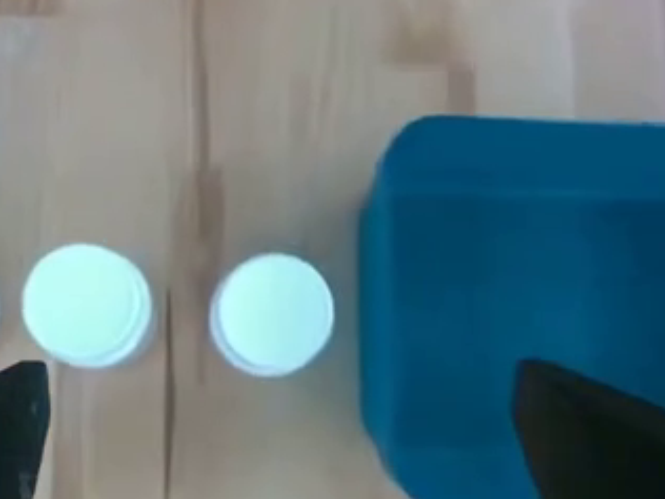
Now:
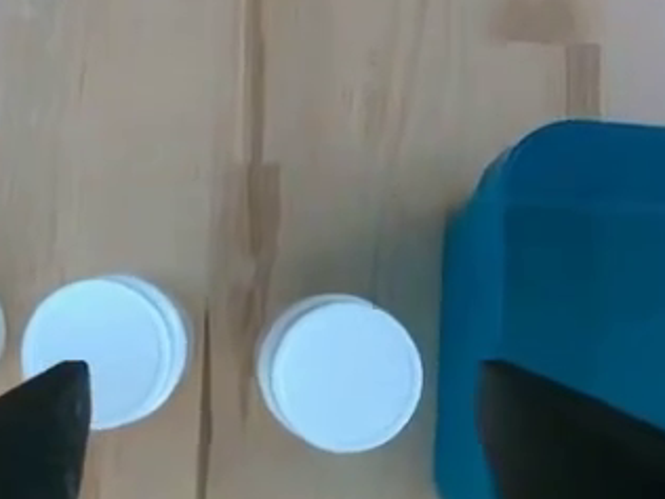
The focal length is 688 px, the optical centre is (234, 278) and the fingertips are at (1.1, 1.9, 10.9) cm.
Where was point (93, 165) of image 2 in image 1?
[69, 171]
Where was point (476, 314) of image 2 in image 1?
[378, 281]
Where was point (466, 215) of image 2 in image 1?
[369, 201]
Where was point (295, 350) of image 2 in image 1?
[238, 297]
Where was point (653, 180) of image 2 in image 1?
[512, 166]
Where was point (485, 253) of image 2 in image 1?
[380, 230]
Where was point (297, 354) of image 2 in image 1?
[239, 298]
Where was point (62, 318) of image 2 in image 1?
[54, 276]
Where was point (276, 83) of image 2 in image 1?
[218, 102]
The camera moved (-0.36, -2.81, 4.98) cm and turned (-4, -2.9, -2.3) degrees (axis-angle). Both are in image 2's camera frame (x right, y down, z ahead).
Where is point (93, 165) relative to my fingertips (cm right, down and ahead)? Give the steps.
In image 1: (69, 171)
Lens distortion: small
With the camera's turn undone = (69, 171) rotated by (4, 2.9, 2.3) degrees = (109, 117)
Parallax in y = 117 − 165 = -48 px
Pixels from centre = 117 − 278 = -161 px
Depth = (focal length × move down − pixels from centre × move ahead) / parallax = (688 × (-2.81) − (-161) × 4.98) / (-48) = (-1933.28 − (-801.78)) / (-48) = -1131.5 / (-48) = 23.6 cm
Right of the camera = (x − centre x) × depth / focal length = (93 − 234) × 23.6 / 688 = -4.8 cm
Down from the camera = (y − centre y) × depth / focal length = (165 − 278) × 23.6 / 688 = -3.9 cm
From the fingertips = (right, down, depth) − fingertips = (-4.8, -3.9, 23.6) − (1.1, 1.9, 10.9) = (-5.9, -5.8, 12.7) cm
Between the fingers? no
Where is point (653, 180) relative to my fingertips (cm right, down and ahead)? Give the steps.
In image 1: (512, 166)
Lens distortion: small
With the camera's turn undone = (512, 166) rotated by (4, 2.9, 2.3) degrees = (563, 125)
Parallax in x = 563 − 653 = -90 px
Pixels from centre = 563 − 234 = 329 px
Depth = (focal length × move right − pixels from centre × move ahead) / parallax = (688 × (-0.36) − 329 × 4.98) / (-90) = (-247.68 − 1638.42) / (-90) = -1886.1 / (-90) = 21.0 cm
Right of the camera = (x − centre x) × depth / focal length = (653 − 234) × 21.0 / 688 = 12.8 cm
Down from the camera = (y − centre y) × depth / focal length = (180 − 278) × 21.0 / 688 = -3.0 cm
From the fingertips = (right, down, depth) − fingertips = (12.8, -3.0, 21.0) − (1.1, 1.9, 10.9) = (11.7, -4.9, 10.1) cm
Between the fingers? no
